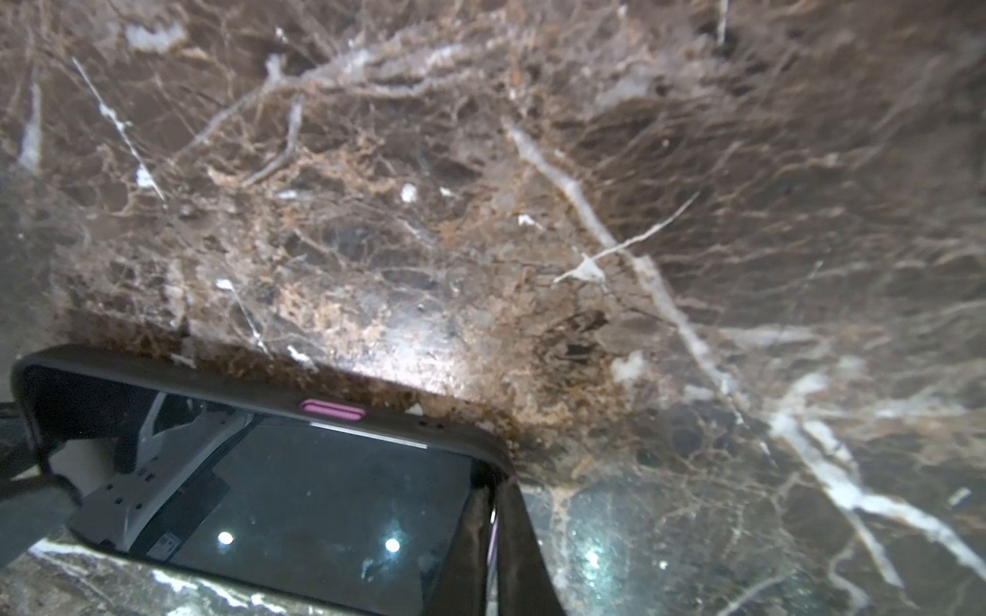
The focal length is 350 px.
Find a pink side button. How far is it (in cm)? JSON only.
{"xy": [333, 409], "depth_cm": 9.8}
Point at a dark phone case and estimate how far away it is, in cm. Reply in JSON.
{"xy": [240, 384], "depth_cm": 10.3}
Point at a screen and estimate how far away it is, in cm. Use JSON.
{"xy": [320, 507], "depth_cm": 10.8}
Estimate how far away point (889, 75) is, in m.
0.064
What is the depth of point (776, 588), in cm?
10.1
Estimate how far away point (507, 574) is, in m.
0.064
